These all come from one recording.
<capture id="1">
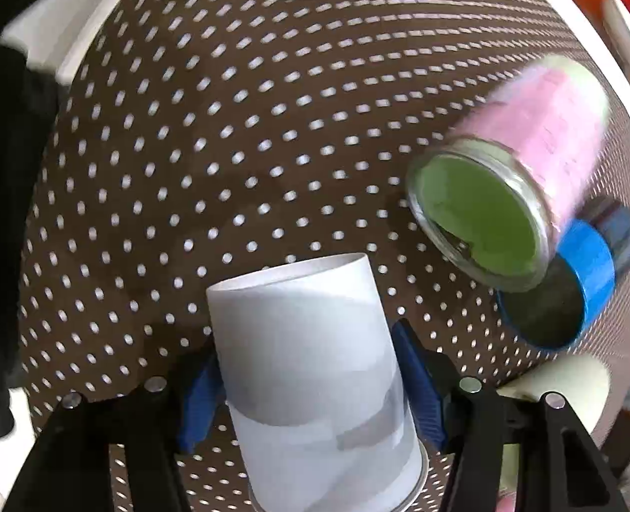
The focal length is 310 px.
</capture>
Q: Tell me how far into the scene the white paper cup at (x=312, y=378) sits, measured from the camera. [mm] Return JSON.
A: {"estimate_mm": 76}
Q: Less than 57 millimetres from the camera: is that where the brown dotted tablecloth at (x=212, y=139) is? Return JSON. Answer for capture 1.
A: {"estimate": false}
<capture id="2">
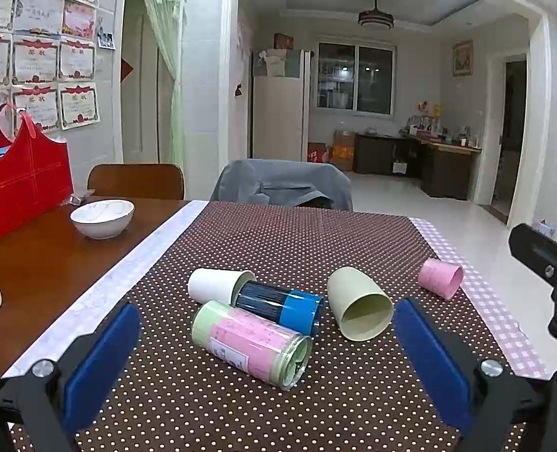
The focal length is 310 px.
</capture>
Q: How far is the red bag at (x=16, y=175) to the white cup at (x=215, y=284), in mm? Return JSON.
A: {"estimate_mm": 730}
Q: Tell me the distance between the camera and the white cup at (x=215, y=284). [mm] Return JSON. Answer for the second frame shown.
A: {"estimate_mm": 432}
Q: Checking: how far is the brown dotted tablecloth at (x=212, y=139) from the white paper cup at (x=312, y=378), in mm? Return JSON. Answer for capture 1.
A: {"estimate_mm": 88}
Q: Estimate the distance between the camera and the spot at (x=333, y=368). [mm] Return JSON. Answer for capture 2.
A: {"estimate_mm": 357}
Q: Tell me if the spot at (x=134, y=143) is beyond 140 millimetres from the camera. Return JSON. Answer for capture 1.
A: {"estimate": false}
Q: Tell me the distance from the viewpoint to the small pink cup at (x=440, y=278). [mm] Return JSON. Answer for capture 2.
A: {"estimate_mm": 482}
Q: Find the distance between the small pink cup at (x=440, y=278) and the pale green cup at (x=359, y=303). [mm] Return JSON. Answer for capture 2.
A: {"estimate_mm": 178}
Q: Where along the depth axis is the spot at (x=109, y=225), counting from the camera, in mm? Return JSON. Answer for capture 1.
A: {"estimate_mm": 98}
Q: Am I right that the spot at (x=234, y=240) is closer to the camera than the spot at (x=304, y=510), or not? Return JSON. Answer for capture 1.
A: {"estimate": false}
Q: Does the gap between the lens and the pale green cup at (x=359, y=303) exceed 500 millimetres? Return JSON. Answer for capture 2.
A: {"estimate": false}
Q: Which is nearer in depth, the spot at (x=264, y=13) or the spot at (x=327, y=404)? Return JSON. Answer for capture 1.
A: {"estimate": "spot at (x=327, y=404)"}
